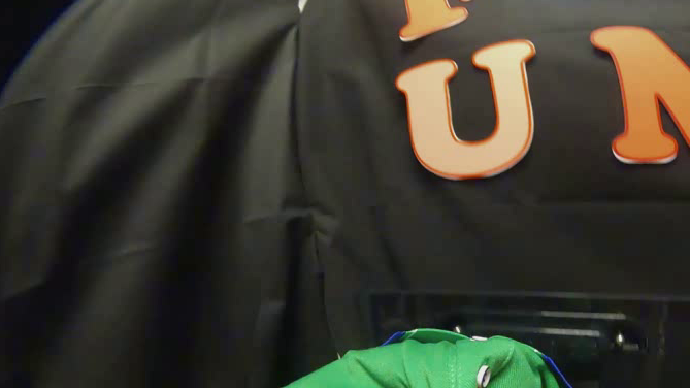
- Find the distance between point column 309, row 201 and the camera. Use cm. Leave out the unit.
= 93.2
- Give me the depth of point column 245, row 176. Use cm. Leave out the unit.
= 83.7
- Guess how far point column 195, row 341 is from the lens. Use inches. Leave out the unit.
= 27.2
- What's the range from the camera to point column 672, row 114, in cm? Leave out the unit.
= 37.8
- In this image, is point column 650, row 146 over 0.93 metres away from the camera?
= Nope.
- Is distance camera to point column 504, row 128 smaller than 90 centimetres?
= Yep.
